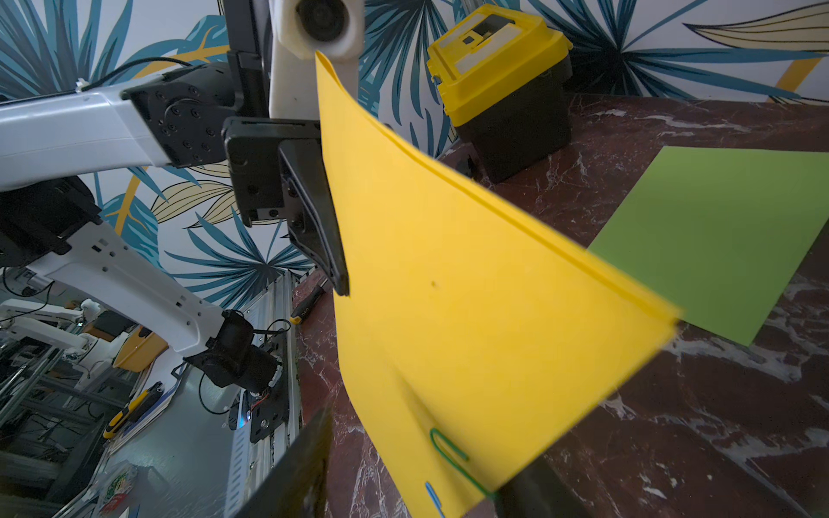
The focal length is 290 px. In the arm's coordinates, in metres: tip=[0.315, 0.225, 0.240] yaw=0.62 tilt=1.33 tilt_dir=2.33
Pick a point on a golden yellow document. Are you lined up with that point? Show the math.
Golden yellow document: at (471, 292)
Where the gripper would land if lowered vertically: below the image
Gap right in the image ≈ 0.038 m
Gap up in the image ≈ 0.003 m
Image right, in the arm's axes = (cos(yaw), sin(yaw)) = (cos(0.62), sin(0.62)) = (0.814, 0.581)
Image up, in the arm's axes = (-sin(yaw), cos(yaw)) = (-0.581, 0.814)
Move = gap right × image right + gap up × image up = 0.038 × (0.814, 0.581) + 0.003 × (-0.581, 0.814) = (0.029, 0.025) m
Target = tip + move = (0.315, 0.225) + (0.029, 0.025) = (0.344, 0.250) m
Length of the move = √(0.029² + 0.025²) = 0.038 m
Lined up (within 0.02 m)? 0.038 ≥ 0.02, so no
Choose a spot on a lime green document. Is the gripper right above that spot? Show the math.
Lime green document: at (717, 238)
Where the gripper would land if lowered vertically: below the image
Gap right in the image ≈ 0.227 m
Gap up in the image ≈ 0.189 m
Image right, in the arm's axes = (cos(yaw), sin(yaw)) = (cos(0.62), sin(0.62)) = (0.814, 0.581)
Image up, in the arm's axes = (-sin(yaw), cos(yaw)) = (-0.581, 0.814)
Move = gap right × image right + gap up × image up = 0.227 × (0.814, 0.581) + 0.189 × (-0.581, 0.814) = (0.075, 0.286) m
Target = tip + move = (0.315, 0.225) + (0.075, 0.286) = (0.390, 0.511) m
Length of the move = √(0.075² + 0.286²) = 0.296 m
Lined up (within 0.02 m)? 0.296 ≥ 0.02, so no
